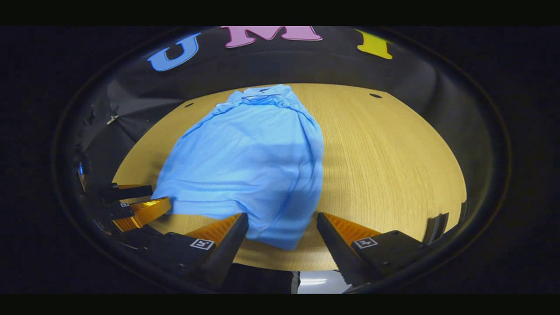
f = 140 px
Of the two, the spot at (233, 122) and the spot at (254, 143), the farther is the spot at (233, 122).
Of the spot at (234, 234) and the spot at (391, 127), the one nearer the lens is the spot at (234, 234).
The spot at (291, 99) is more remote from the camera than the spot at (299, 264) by 11.3 inches.
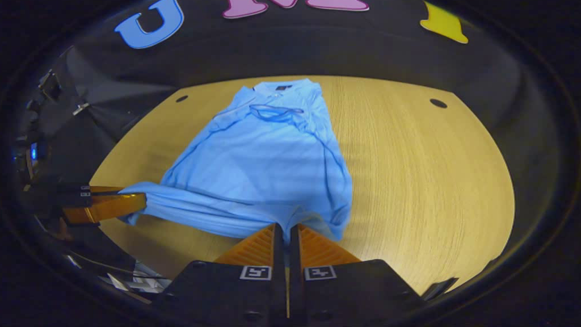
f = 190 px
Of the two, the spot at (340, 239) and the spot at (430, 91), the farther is the spot at (430, 91).
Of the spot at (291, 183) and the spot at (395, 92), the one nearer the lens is the spot at (291, 183).
